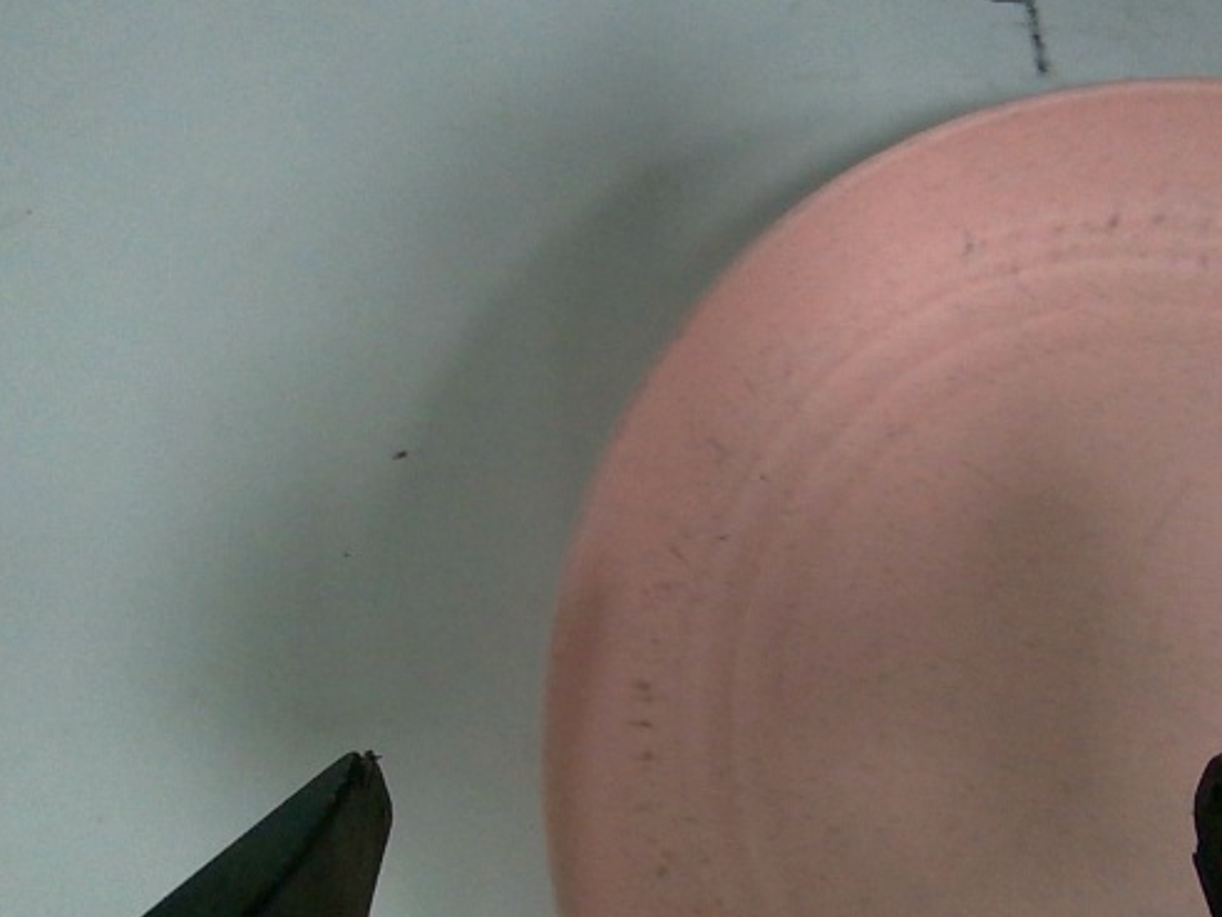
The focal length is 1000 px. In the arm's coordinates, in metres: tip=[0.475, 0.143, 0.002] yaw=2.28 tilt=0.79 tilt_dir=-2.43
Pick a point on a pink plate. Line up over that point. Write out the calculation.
Pink plate: pixel (1041, 483)
Spot straight below the gripper: (723, 787)
Error right in the image ≈ 0.059 m
Error up in the image ≈ 0.057 m
Image right, in the arm's axes = (cos(yaw), sin(yaw)) = (cos(2.28), sin(2.28)) = (-0.651, 0.759)
Image up, in the arm's axes = (-sin(yaw), cos(yaw)) = (-0.759, -0.651)
Move = error right × image right + error up × image up = 0.059 × (-0.651, 0.759) + 0.057 × (-0.759, -0.651) = (-0.082, 0.008) m
Target = tip + move = (0.475, 0.143) + (-0.082, 0.008) = (0.393, 0.151) m
Distance to move = √((-0.082)² + 0.008²) = 0.082 m
Lined up before the move (within 0.02 m)? 0.082 ≥ 0.02, so no
